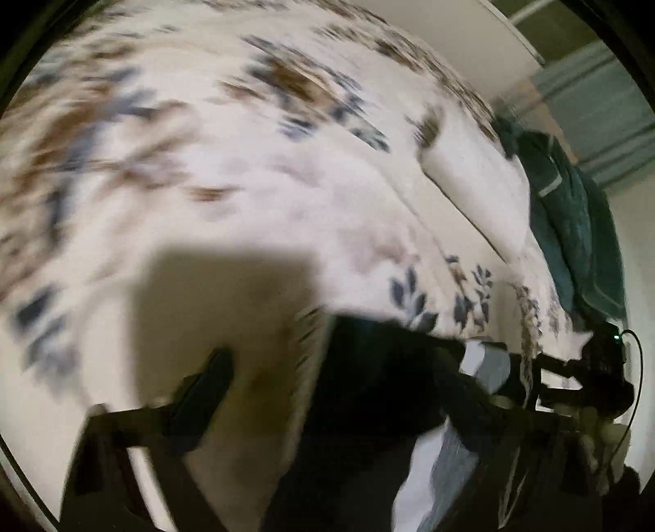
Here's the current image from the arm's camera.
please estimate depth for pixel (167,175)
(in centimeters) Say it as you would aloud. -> twelve centimetres
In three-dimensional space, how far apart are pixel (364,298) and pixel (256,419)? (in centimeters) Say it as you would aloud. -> ten centimetres
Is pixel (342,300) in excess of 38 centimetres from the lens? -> no
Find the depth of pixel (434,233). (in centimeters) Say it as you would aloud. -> twenty-five centimetres
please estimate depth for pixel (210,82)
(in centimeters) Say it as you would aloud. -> fifteen centimetres
